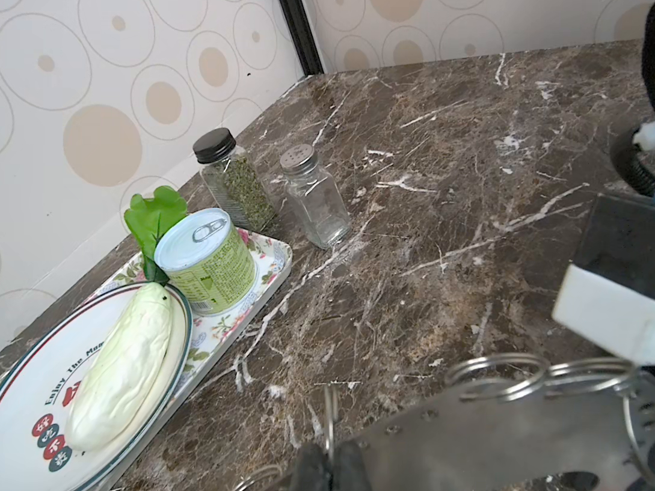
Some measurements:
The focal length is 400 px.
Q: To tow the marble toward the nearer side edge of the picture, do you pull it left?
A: no
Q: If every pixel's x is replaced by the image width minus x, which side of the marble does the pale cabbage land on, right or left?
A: right
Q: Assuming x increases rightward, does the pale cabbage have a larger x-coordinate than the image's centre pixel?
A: no
